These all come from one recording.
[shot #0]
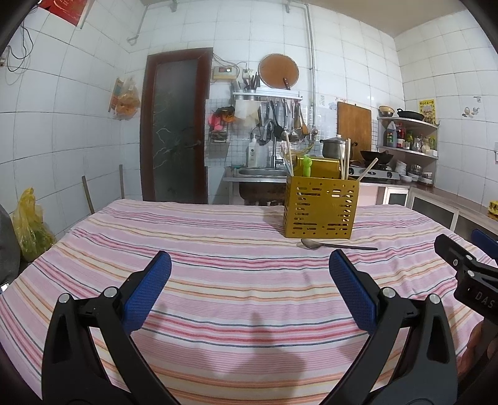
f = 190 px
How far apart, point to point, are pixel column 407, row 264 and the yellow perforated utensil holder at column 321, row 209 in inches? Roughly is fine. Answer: 9
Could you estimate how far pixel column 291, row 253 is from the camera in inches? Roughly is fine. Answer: 13
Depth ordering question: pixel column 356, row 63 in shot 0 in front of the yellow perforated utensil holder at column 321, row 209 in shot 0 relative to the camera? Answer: no
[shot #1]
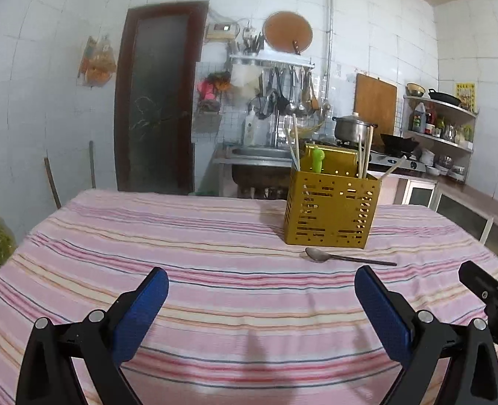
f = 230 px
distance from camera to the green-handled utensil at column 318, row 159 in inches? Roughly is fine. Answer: 14
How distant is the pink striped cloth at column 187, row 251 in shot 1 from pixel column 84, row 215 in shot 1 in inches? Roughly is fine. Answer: 10
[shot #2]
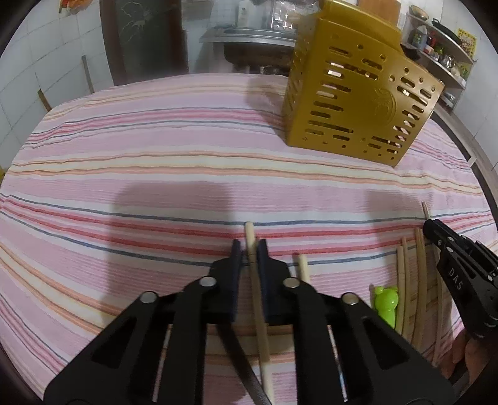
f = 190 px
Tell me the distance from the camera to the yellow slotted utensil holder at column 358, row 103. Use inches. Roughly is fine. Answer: 5
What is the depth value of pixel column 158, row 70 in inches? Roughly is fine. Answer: 44
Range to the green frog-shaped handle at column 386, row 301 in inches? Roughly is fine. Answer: 4
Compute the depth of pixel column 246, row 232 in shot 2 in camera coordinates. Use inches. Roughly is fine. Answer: 5
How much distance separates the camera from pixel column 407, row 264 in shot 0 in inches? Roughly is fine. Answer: 10
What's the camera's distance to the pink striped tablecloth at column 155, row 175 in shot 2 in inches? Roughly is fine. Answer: 6
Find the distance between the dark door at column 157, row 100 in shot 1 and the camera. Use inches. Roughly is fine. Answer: 57
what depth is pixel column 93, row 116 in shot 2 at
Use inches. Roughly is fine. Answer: 8
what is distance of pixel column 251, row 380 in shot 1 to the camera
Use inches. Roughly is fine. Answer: 6
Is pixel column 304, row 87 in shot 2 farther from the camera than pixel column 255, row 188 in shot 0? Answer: no
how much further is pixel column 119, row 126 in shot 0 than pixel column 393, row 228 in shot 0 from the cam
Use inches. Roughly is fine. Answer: 42
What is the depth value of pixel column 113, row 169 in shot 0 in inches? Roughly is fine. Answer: 57
